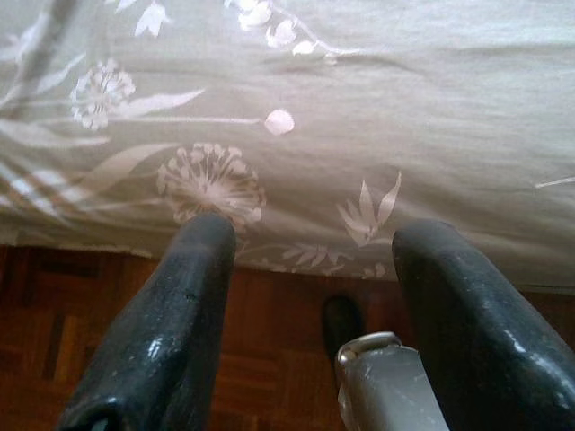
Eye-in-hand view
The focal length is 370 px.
**How far is the wooden parquet floor at (270, 341) from me, looking through this camera in metres?**
~0.705 metres

**How far is the point at (147, 36) from me, looking through this camera in metres?**
~0.303 metres

**Please report the distance between the lens and the point at (287, 104). In metres, please.**
~0.281 metres

